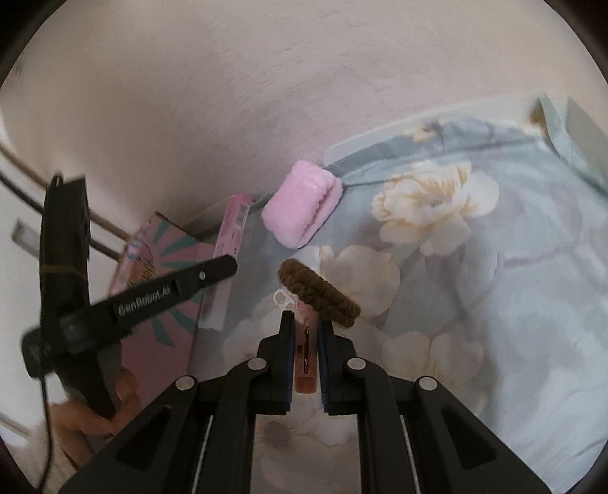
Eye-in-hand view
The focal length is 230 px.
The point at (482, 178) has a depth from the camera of 12.3 centimetres.
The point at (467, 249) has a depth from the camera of 11.6 centimetres.
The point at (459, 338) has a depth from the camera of 10.0 centimetres.
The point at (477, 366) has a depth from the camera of 8.6 centimetres.
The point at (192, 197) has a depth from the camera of 29.1 centimetres.
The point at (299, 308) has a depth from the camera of 11.2 centimetres.
